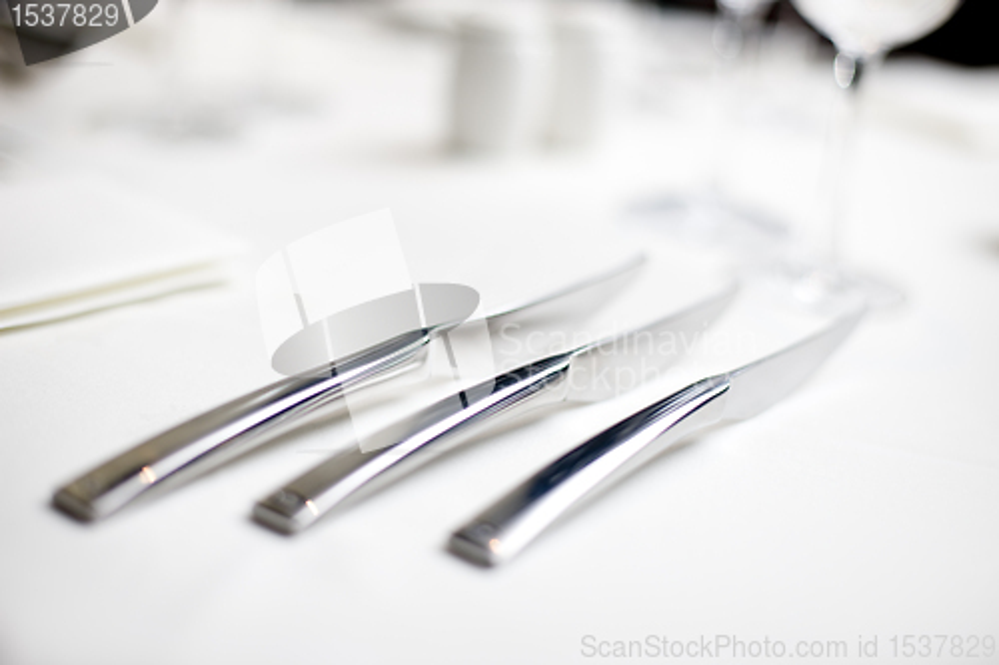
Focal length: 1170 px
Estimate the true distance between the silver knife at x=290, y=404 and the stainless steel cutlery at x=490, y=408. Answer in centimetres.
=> 6.2 centimetres.
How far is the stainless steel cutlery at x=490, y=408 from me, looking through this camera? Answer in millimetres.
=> 370 millimetres.
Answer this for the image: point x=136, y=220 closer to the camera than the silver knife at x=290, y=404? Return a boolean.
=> False
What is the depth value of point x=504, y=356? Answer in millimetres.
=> 427 millimetres.
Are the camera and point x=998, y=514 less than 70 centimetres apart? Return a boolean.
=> True
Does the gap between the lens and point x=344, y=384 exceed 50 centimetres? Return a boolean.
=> False
